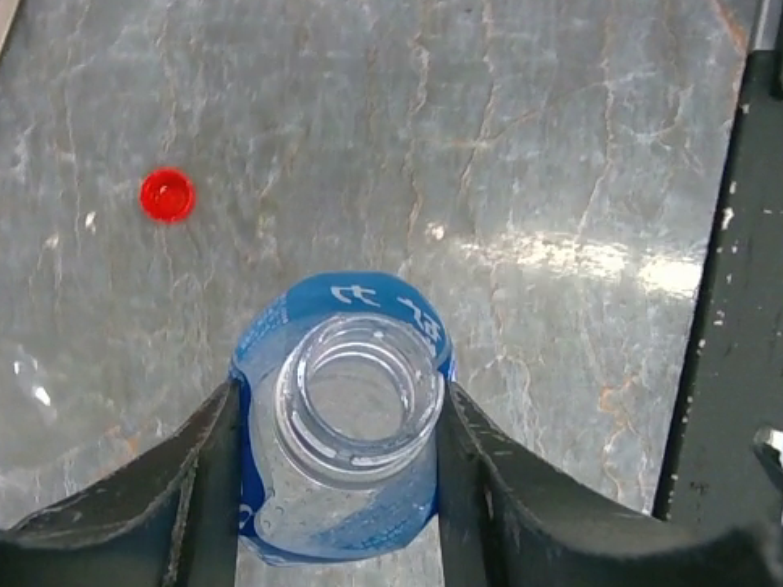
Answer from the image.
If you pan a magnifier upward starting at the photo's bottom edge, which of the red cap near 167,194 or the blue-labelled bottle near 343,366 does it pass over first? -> The blue-labelled bottle
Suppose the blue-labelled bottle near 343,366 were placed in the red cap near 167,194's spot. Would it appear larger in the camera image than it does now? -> No
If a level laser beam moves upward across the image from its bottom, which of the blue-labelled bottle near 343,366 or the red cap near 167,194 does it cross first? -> The blue-labelled bottle
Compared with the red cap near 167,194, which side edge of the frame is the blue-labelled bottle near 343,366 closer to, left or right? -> Right
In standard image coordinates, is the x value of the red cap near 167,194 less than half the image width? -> Yes
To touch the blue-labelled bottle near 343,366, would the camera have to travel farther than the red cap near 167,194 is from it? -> No
